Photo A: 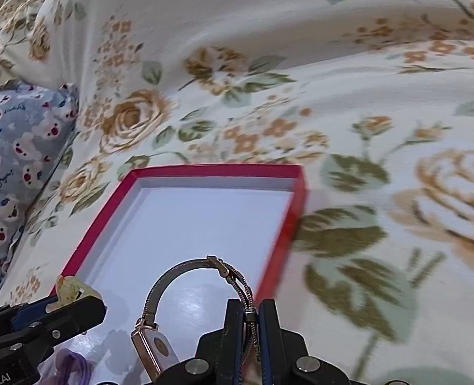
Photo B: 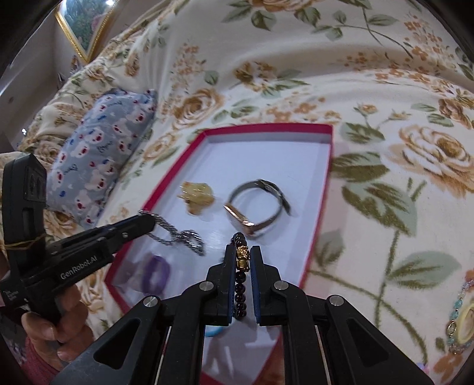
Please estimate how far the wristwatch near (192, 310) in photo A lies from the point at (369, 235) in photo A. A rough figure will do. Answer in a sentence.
It's about 14 centimetres.

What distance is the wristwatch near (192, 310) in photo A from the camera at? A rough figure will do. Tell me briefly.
Looks like 21 centimetres.

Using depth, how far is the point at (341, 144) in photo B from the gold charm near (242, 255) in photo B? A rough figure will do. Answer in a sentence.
That's roughly 18 centimetres.

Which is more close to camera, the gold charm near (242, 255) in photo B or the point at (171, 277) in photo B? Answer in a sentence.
It's the gold charm near (242, 255) in photo B.

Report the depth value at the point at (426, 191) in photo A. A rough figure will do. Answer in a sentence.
The camera is 19 centimetres from the point at (426, 191) in photo A.

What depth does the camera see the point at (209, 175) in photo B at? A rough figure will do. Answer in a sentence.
The camera is 26 centimetres from the point at (209, 175) in photo B.

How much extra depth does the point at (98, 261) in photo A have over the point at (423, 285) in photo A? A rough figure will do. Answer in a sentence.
The point at (98, 261) in photo A is 15 centimetres farther back.

